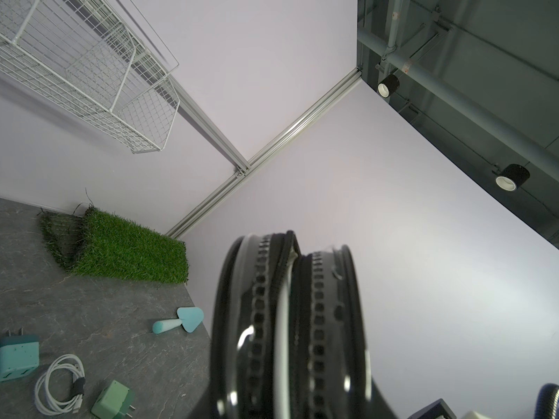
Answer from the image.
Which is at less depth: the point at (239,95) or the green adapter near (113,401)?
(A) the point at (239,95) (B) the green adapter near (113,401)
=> (B)
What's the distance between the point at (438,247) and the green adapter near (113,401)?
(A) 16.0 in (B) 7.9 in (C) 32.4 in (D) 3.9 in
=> (C)
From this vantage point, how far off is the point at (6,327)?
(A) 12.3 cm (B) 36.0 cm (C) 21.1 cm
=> (B)
